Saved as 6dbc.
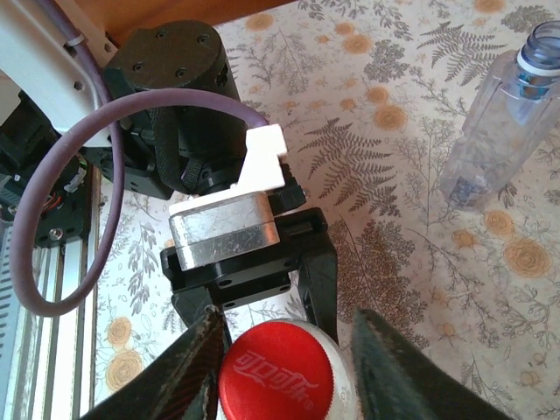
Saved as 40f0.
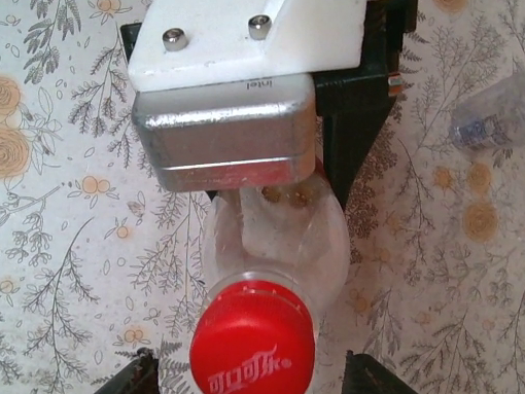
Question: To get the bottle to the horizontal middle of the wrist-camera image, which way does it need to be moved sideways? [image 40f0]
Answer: left

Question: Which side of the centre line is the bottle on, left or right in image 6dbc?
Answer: right

